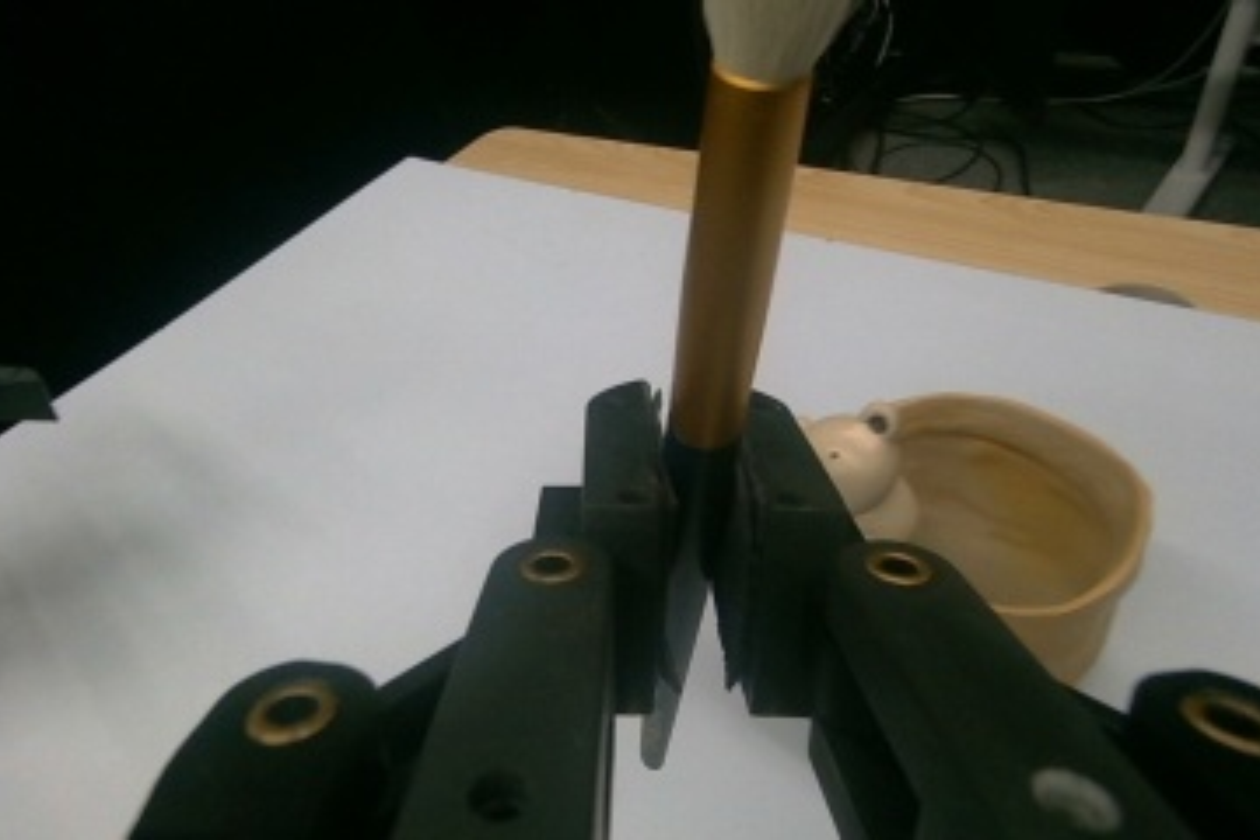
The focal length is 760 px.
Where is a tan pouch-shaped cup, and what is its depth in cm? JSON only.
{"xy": [1034, 502], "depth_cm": 22.8}
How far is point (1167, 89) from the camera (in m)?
1.523
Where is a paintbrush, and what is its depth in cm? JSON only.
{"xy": [768, 33], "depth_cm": 6.1}
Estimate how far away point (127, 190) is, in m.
0.836
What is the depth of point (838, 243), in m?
0.413
